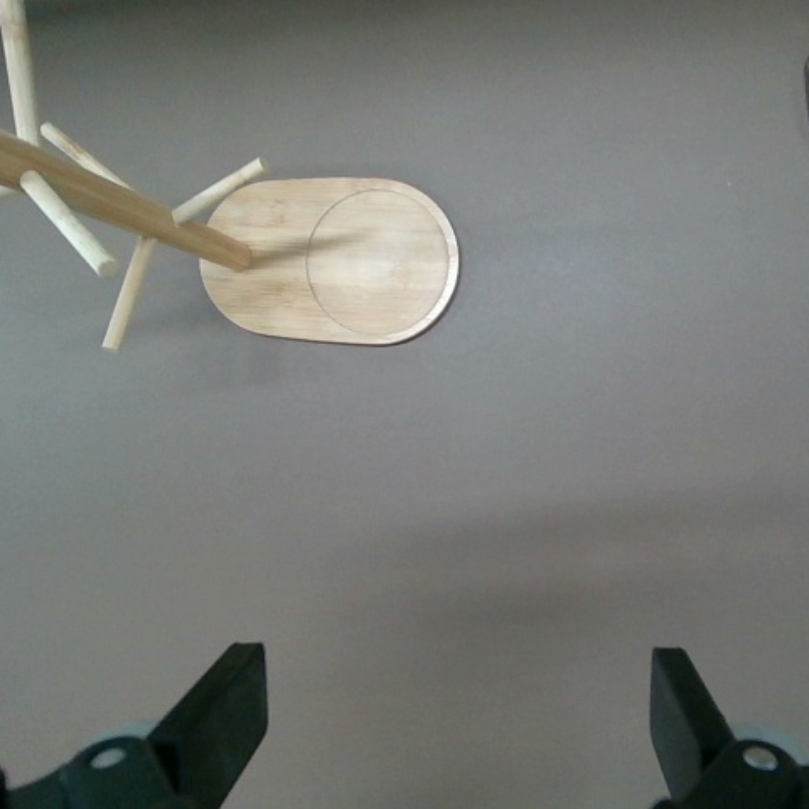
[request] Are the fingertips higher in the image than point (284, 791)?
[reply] Yes.
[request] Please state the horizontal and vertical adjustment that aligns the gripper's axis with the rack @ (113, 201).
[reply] Left: 0.206m / up: 0.161m.
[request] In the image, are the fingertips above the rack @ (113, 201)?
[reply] No.
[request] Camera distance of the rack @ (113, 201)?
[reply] 0.360m.
